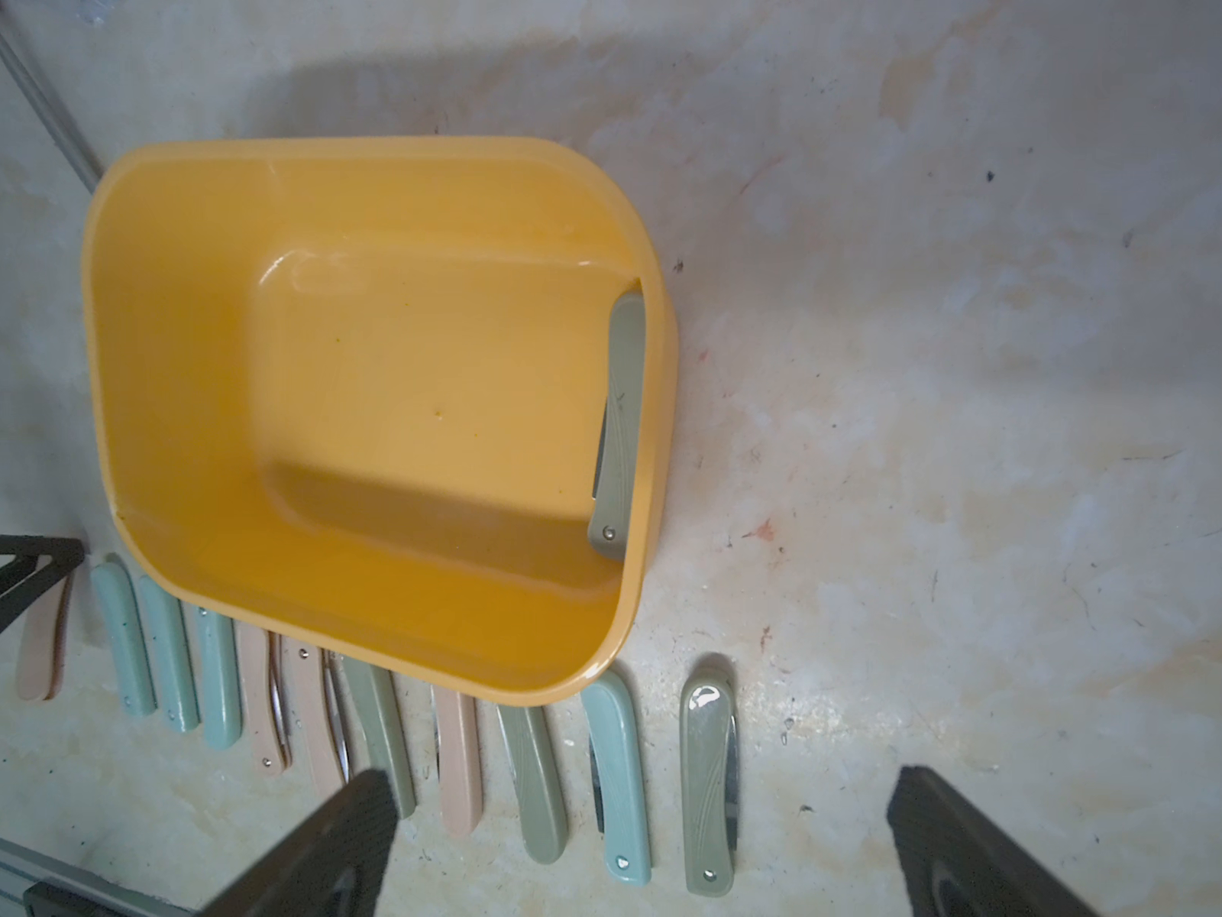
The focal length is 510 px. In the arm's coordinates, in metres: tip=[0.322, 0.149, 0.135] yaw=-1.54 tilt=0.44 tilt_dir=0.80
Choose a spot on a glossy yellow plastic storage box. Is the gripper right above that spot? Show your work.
Glossy yellow plastic storage box: pixel (349, 303)
Going straight down, the gripper lands at: (744, 566)
Offset right in the image ≈ -0.187 m
Offset up in the image ≈ 0.104 m
Image right, in the arm's axes = (cos(yaw), sin(yaw)) = (cos(-1.54), sin(-1.54)) = (0.031, -1.000)
Image up, in the arm's axes = (-sin(yaw), cos(yaw)) = (1.000, 0.031)
Move = offset right × image right + offset up × image up = -0.187 × (0.031, -1.000) + 0.104 × (1.000, 0.031) = (0.098, 0.190) m
New position = tip + move = (0.322, 0.149) + (0.098, 0.190) = (0.420, 0.339) m
Distance to move = √(0.098² + 0.190²) = 0.214 m
Lined up (within 0.02 m)? 0.214 ≥ 0.02, so no
